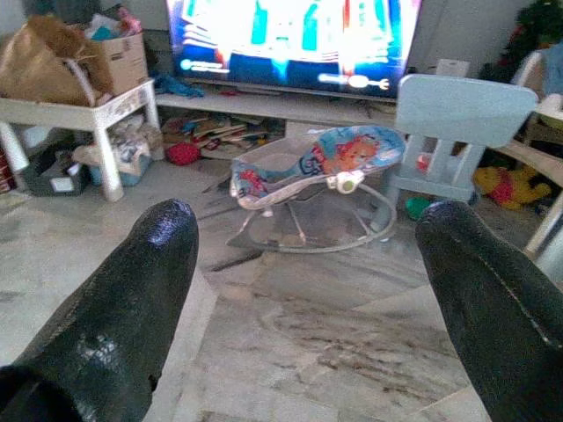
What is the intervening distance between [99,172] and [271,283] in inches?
34.94

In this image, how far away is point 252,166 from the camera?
1.371m

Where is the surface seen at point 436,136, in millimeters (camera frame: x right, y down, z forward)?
(479, -212, 1093)

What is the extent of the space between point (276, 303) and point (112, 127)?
0.971m

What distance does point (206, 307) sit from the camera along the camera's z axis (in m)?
1.046

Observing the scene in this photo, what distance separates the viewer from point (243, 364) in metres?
0.910

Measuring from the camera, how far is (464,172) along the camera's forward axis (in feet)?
3.761

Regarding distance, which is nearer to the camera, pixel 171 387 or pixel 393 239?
pixel 171 387

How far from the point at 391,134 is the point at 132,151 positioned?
3.380ft

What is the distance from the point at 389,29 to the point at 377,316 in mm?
1213

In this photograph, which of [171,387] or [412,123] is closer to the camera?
[171,387]

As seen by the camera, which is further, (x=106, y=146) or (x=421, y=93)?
(x=106, y=146)

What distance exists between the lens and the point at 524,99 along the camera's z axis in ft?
3.238

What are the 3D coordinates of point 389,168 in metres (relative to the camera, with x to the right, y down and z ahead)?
(0.368, -0.128, 1.212)

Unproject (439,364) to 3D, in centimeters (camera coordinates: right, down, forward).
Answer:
(41.8, 41.8, 93.7)

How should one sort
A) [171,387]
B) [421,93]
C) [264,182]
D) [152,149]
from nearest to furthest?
[171,387] → [421,93] → [264,182] → [152,149]

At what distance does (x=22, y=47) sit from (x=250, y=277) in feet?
3.498

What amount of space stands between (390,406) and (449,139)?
0.767 metres

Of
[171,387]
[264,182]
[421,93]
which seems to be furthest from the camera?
[264,182]

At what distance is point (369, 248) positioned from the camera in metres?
1.300

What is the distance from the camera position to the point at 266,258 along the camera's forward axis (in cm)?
122.5

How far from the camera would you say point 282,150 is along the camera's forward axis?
4.652 ft

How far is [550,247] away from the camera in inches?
45.26
